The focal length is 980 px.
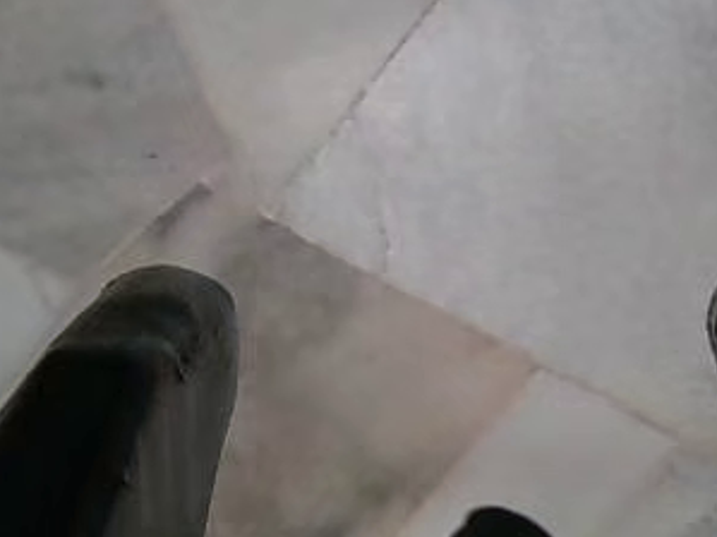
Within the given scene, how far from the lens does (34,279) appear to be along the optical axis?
0.904m

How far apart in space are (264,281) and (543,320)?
22.7 cm

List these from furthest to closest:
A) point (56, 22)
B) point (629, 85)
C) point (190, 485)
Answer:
point (56, 22) → point (629, 85) → point (190, 485)

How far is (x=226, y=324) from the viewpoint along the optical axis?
10.3 centimetres

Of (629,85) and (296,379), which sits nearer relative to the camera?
(629,85)

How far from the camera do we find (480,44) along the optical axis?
67.3 cm

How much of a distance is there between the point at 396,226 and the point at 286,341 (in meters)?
0.145

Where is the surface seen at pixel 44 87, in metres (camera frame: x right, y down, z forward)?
(-0.258, -0.149, 0.824)

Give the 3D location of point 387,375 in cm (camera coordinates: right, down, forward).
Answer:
(2.4, 8.5, 78.0)

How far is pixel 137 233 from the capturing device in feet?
2.745

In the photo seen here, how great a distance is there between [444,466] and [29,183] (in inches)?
17.05

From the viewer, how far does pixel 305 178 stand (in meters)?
0.751

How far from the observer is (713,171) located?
2.114ft

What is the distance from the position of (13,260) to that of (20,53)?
19.1cm

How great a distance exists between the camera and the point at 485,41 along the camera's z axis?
671 millimetres

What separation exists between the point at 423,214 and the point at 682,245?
18.7 cm

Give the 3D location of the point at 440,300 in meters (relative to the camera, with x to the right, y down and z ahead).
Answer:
(0.062, 0.025, 0.743)

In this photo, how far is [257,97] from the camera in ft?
2.440

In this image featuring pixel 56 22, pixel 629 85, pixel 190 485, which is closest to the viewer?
pixel 190 485

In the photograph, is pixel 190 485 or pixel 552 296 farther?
pixel 552 296

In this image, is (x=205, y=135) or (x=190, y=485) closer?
(x=190, y=485)

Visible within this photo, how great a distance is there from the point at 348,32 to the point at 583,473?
14.72 inches

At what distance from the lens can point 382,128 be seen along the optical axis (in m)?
0.715
